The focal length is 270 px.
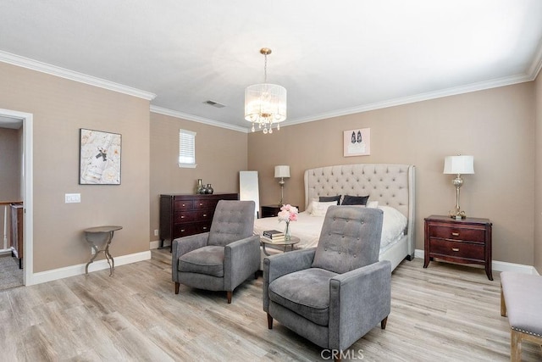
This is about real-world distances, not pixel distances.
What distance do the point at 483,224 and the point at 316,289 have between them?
2.93m

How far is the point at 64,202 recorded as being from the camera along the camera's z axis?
11.9 feet

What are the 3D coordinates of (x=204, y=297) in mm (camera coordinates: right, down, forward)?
(-744, 1308, 3002)

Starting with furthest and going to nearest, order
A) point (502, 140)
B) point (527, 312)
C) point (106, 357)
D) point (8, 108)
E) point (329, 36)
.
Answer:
point (502, 140) → point (8, 108) → point (329, 36) → point (106, 357) → point (527, 312)

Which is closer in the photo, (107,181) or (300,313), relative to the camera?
(300,313)

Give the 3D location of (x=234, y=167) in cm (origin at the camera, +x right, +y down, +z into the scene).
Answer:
(-94, -34, 682)

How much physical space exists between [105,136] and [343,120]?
13.8 feet

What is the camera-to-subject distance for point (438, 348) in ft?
6.78

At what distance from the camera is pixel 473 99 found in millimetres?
4051

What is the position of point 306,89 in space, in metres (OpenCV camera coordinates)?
(0.57, -1.44, 4.21)

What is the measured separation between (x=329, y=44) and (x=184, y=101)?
9.75ft

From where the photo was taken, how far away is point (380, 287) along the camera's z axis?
2125 mm

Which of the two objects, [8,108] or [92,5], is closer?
[92,5]

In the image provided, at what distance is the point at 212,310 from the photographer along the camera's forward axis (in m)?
2.70

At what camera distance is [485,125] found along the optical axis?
396cm

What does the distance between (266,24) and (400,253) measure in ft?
11.5

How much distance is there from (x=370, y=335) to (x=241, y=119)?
16.2ft

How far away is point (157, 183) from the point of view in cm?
530

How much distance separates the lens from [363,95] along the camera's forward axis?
14.7ft

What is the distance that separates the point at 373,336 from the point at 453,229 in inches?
93.8

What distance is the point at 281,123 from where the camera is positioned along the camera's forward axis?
6406 mm

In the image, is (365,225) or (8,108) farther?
(8,108)

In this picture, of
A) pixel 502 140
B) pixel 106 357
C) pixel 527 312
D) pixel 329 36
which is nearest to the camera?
pixel 527 312
